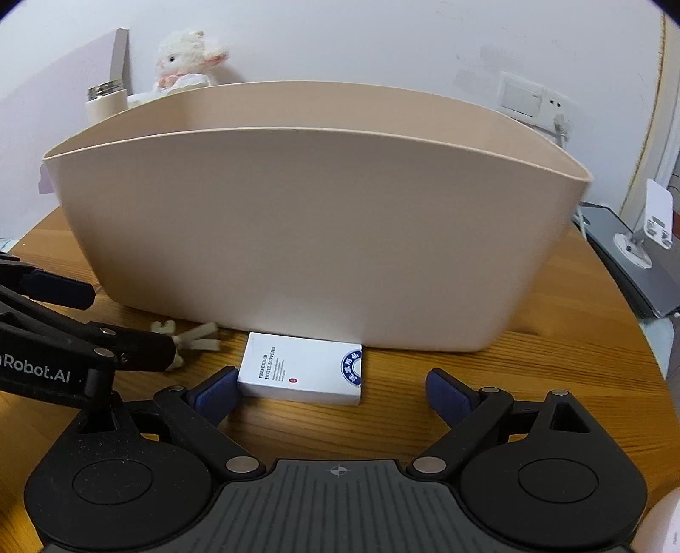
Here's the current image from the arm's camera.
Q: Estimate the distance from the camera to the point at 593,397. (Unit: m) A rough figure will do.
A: That's 0.15 m.
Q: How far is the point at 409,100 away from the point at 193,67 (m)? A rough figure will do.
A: They're about 0.42 m apart.
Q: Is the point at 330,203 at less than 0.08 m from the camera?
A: no
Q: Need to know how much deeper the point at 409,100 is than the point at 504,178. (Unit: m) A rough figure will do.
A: About 0.15 m.
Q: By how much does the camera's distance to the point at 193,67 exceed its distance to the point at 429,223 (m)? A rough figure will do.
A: 0.29 m farther.
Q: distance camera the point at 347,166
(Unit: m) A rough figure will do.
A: Approximately 0.09 m.
